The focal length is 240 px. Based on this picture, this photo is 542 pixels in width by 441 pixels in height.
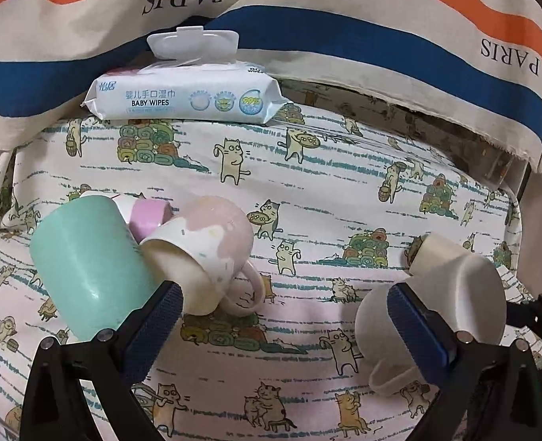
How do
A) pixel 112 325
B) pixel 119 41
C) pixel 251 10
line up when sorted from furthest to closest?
pixel 251 10
pixel 119 41
pixel 112 325

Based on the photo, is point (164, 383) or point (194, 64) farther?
point (194, 64)

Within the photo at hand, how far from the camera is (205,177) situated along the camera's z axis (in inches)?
10.33

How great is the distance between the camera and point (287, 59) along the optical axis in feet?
0.91

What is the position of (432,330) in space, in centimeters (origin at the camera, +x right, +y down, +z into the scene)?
(5.6, 4.0, 6.6)

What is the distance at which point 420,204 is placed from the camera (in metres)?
0.30

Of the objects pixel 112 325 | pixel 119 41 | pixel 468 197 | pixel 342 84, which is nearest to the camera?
pixel 112 325

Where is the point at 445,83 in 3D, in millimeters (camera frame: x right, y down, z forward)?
(258, -203, 251)

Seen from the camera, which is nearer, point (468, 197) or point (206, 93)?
point (206, 93)

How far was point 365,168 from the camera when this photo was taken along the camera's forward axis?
27.1 cm

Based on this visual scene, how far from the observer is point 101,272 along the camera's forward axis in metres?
0.12

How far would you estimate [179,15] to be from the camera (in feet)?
0.64

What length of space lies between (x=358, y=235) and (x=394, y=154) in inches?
4.73

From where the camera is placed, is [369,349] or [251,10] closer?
[369,349]

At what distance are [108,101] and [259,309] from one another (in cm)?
26.1

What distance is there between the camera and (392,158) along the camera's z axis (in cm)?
27.1

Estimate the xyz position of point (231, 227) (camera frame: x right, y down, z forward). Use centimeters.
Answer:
(-3.4, 0.6, 21.2)

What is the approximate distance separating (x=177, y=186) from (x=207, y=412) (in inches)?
9.01

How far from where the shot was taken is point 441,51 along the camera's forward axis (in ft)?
0.72

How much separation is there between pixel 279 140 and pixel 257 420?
256 mm

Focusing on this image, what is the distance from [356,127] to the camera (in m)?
0.34

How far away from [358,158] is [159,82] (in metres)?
0.23

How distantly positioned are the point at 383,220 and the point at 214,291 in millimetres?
239
